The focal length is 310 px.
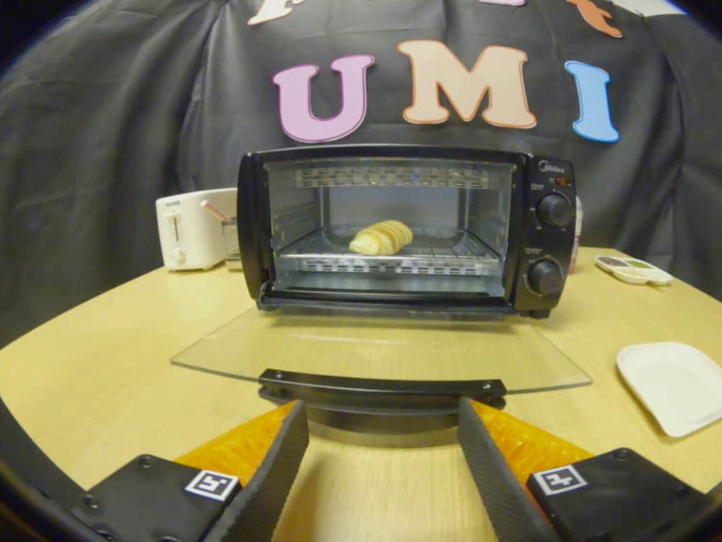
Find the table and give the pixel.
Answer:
[87, 377]

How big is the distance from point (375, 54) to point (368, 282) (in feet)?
2.39

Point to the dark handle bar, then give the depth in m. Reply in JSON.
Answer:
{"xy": [381, 388], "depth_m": 0.160}

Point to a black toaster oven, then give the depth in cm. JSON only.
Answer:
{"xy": [542, 235], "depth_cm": 26.4}

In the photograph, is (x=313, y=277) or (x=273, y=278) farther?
(x=313, y=277)

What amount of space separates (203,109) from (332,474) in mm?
1080

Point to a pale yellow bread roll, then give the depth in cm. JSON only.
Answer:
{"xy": [381, 237], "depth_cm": 32.5}

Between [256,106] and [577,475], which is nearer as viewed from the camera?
[577,475]

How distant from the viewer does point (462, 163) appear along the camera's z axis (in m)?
0.30

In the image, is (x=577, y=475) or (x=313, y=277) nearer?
(x=577, y=475)

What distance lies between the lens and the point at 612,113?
52.2 cm

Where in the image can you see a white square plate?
(677,386)

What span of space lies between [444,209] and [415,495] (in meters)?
0.47

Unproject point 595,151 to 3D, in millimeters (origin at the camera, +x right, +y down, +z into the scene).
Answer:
(609, -381, 588)

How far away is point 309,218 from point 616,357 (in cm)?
42.8

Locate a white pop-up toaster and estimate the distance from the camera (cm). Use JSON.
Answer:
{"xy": [193, 228], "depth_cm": 49.4}

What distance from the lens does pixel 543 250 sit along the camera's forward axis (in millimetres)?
269

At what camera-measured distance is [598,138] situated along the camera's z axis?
22.37 inches

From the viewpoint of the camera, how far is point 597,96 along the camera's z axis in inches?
20.27

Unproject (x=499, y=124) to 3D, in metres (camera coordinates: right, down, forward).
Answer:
(0.330, -0.422, 0.626)

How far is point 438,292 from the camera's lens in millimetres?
313

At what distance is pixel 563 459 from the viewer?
6.9 cm

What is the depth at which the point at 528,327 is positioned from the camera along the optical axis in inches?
11.68
